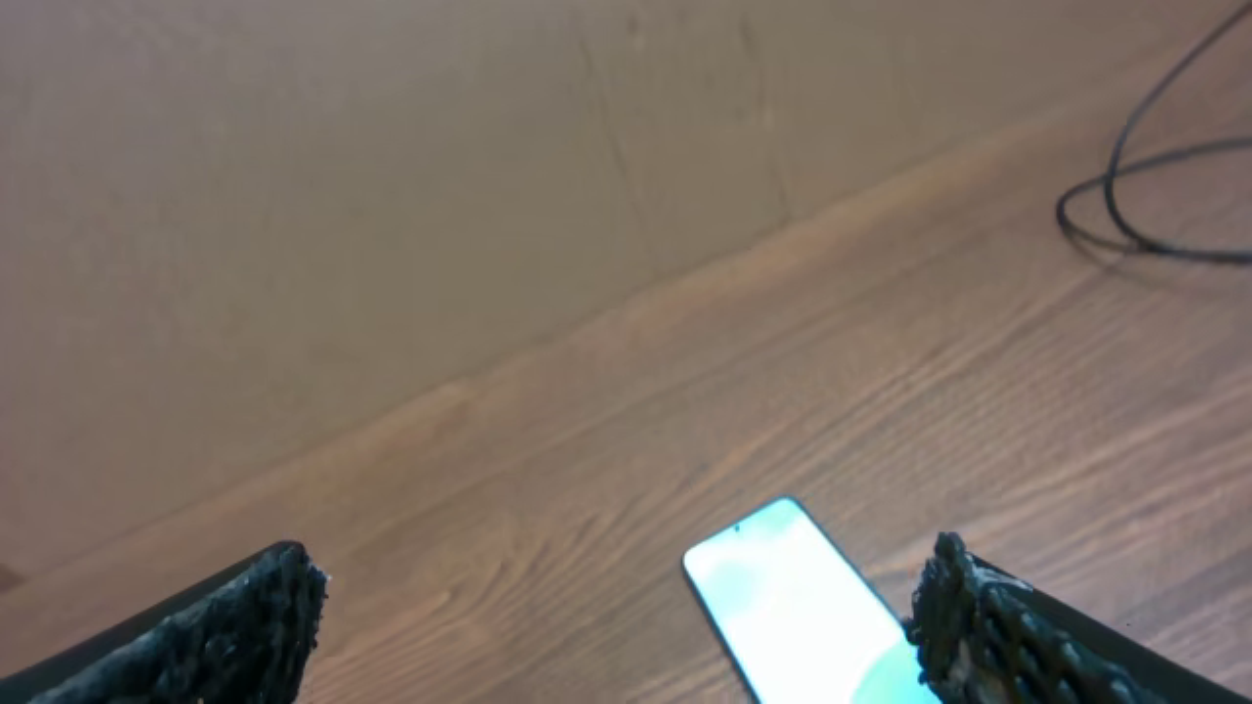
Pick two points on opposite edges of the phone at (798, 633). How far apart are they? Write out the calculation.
Actual size ≈ 7.4 cm
Edges: (739, 668), (872, 591)
Size in the image = sqrt((872 - 739)^2 + (668 - 591)^2) = 154 px
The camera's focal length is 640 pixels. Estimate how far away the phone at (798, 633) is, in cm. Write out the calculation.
Depth = focal length * actual size / size in the image = 640 * 7.4 / 154 = 30.8 cm
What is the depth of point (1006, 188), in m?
0.566
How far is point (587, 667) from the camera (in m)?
0.332
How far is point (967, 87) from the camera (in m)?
0.644
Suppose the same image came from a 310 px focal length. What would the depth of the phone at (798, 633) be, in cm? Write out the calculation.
Depth = focal length * actual size / size in the image = 310 * 7.4 / 154 = 14.9 cm
